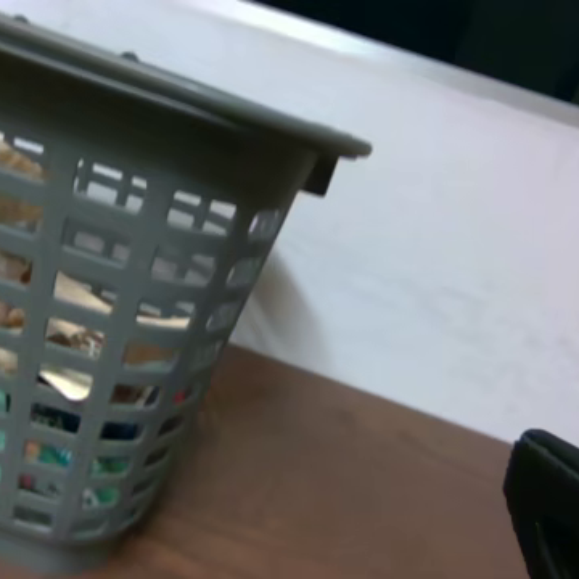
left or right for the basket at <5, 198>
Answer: Left.
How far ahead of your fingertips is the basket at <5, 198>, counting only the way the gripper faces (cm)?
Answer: 12.7 cm.
